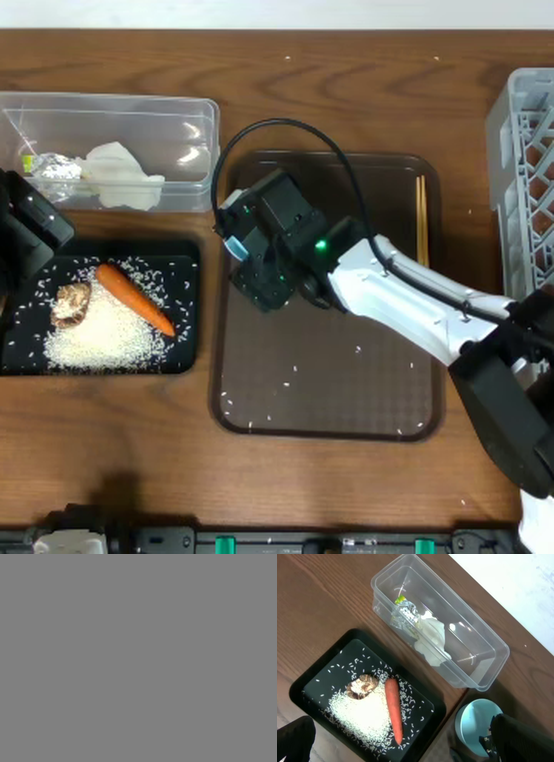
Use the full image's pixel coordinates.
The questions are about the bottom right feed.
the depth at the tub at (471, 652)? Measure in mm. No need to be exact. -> 507 mm
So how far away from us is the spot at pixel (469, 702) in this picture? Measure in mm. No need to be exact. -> 474 mm
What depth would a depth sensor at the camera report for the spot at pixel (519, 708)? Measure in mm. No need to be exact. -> 521 mm
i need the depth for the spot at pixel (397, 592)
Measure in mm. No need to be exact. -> 477 mm
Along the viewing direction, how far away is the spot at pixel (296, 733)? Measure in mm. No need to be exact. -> 75 mm
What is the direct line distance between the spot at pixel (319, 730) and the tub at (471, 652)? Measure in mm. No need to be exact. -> 399 mm
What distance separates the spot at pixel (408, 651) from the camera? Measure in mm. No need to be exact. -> 452 mm
